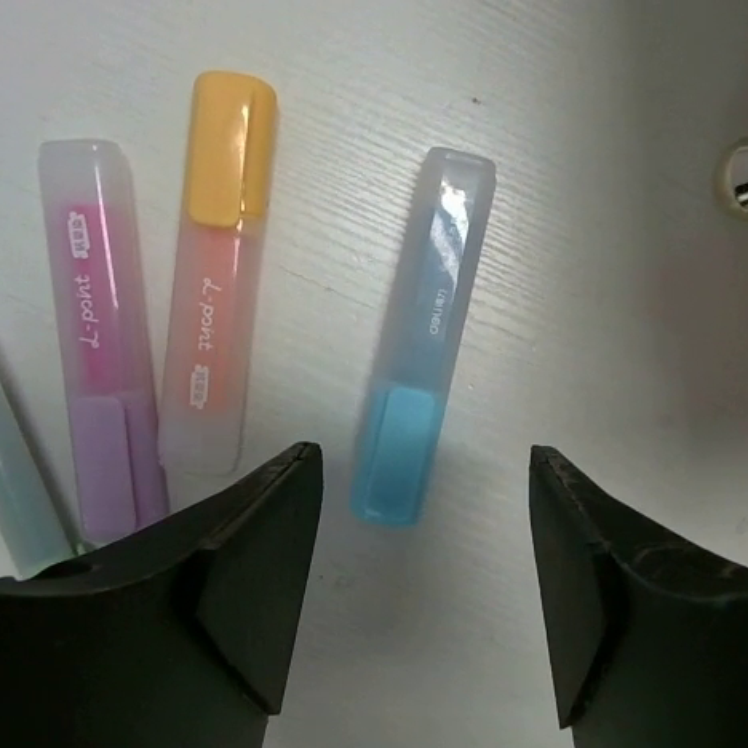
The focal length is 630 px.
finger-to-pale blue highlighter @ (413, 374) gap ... 4.9 cm
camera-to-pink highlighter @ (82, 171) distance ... 17.7 cm
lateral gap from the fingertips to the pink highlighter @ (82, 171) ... 9.8 cm left
